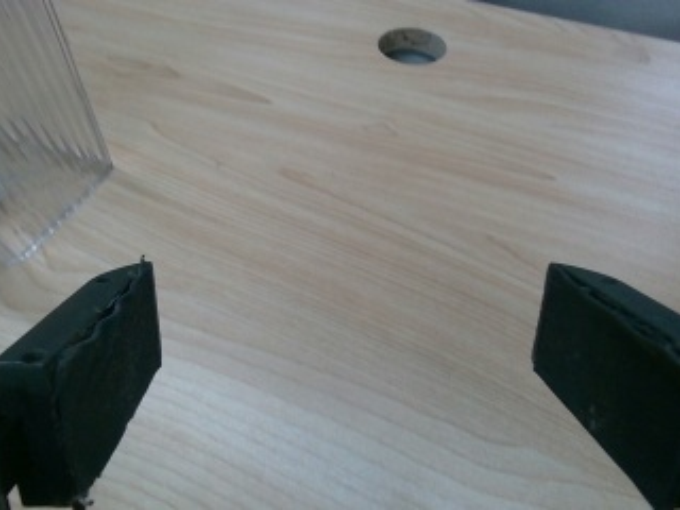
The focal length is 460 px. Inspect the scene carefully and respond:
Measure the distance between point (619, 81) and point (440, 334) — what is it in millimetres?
239

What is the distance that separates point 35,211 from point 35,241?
1.6 centimetres

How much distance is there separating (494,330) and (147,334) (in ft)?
0.530

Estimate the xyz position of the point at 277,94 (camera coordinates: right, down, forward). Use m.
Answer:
(-0.042, -0.106, 0.303)

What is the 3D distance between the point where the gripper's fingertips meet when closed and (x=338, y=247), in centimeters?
12.0

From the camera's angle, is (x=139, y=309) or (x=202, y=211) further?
(x=202, y=211)

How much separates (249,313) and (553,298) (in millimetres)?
144

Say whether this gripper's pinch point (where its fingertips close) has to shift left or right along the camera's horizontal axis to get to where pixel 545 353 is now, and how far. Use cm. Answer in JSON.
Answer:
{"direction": "right", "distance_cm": 4.0}

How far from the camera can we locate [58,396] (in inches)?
2.32

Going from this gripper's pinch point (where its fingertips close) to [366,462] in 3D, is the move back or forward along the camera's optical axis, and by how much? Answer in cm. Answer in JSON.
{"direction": "forward", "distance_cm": 6.2}

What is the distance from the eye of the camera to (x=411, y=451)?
17.8 centimetres

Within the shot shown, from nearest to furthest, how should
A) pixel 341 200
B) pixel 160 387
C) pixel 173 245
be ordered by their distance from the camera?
pixel 160 387 < pixel 173 245 < pixel 341 200

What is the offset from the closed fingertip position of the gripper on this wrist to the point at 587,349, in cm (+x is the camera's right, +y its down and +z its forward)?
(4.2, 1.0, -3.0)

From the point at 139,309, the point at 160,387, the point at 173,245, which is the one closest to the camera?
the point at 139,309

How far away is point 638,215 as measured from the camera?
0.254 meters

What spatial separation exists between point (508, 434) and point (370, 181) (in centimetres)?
14.3

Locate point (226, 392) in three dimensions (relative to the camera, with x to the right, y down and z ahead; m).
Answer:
(-0.047, 0.056, 0.186)

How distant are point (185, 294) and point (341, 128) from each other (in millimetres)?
141

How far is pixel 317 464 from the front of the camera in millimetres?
173

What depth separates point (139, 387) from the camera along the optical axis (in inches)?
3.31

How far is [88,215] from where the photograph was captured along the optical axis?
23.7cm

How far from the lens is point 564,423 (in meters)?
0.188

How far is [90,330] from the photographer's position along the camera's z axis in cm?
6.8

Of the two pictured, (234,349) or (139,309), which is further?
(234,349)

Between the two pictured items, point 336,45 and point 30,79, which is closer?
point 30,79

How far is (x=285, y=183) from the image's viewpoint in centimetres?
25.6

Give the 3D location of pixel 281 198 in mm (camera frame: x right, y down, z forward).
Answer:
(-32, -31, 249)
